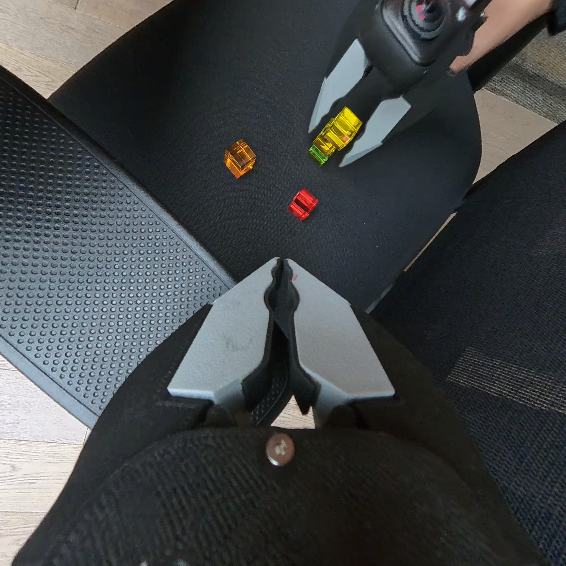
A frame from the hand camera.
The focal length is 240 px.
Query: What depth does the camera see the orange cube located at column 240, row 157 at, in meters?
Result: ~0.264 m
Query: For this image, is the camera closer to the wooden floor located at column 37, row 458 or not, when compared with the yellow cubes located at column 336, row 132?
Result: nope
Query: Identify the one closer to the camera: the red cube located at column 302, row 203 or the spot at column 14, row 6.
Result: the red cube located at column 302, row 203
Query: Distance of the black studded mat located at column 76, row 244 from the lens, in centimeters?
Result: ~11.0 cm
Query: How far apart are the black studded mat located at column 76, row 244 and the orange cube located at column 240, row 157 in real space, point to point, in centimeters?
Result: ~20.2 cm
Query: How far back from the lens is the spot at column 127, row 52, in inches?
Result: ~10.4 in
